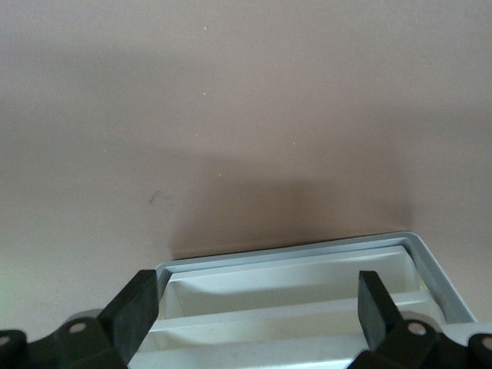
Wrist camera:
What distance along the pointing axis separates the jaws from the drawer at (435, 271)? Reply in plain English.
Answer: 0.131 metres forward.
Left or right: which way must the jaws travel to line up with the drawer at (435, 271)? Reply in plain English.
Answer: Right, I think.
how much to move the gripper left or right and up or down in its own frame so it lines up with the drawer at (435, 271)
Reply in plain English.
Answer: Go 0.147 metres right and 0.046 metres down.
